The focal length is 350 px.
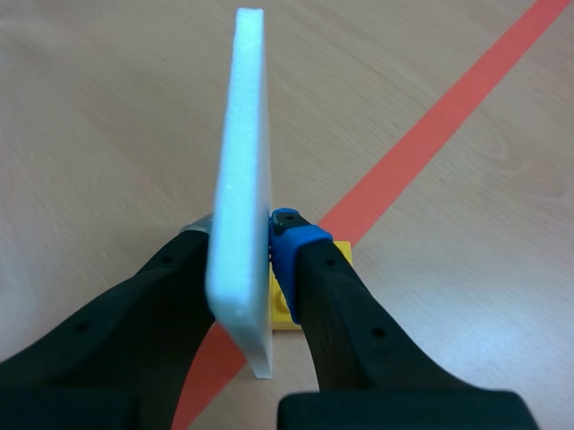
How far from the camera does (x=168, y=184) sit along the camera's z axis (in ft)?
0.573

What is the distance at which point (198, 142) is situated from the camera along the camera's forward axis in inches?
7.35

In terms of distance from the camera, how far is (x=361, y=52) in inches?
8.86

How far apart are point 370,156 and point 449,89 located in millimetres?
76

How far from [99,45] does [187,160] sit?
0.355 feet

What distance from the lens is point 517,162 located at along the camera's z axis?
19.2 cm

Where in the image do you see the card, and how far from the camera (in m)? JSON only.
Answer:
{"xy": [243, 171], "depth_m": 0.074}

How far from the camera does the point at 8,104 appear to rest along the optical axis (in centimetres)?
19.2

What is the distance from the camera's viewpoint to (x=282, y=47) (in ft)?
0.733

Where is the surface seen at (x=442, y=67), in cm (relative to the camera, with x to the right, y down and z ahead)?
(9.6, -9.4, 22.3)

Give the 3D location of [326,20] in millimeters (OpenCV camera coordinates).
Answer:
(23, -132, 238)

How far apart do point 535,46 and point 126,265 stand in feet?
0.952

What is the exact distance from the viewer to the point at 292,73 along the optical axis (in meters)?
0.213

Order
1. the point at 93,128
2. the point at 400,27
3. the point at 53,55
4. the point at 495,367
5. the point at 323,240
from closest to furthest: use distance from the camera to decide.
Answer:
the point at 323,240, the point at 495,367, the point at 93,128, the point at 53,55, the point at 400,27

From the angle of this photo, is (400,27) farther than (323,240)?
Yes

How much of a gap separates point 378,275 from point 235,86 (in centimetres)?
10.9

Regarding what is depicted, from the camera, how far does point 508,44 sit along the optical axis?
0.237 m

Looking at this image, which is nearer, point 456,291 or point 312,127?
point 456,291
